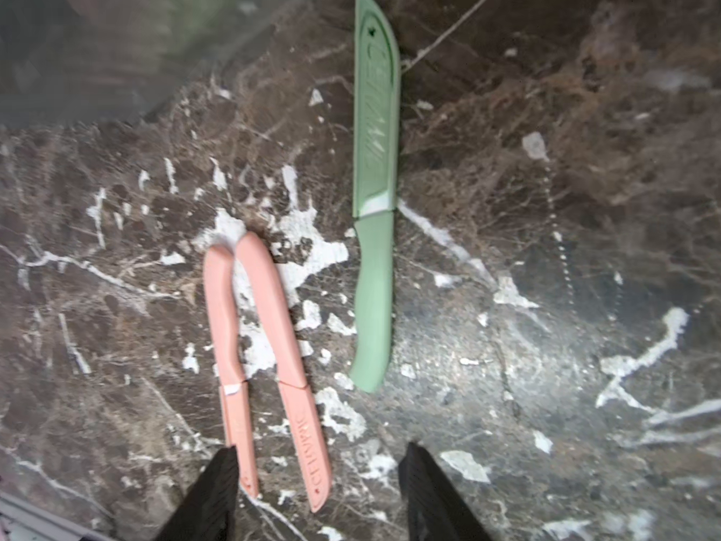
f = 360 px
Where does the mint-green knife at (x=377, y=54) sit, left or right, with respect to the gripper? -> right
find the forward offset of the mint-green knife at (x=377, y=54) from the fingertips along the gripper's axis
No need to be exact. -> roughly 0.11 metres
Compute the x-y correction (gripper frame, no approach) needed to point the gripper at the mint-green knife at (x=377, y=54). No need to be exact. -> 0.02 metres right, 0.09 metres up
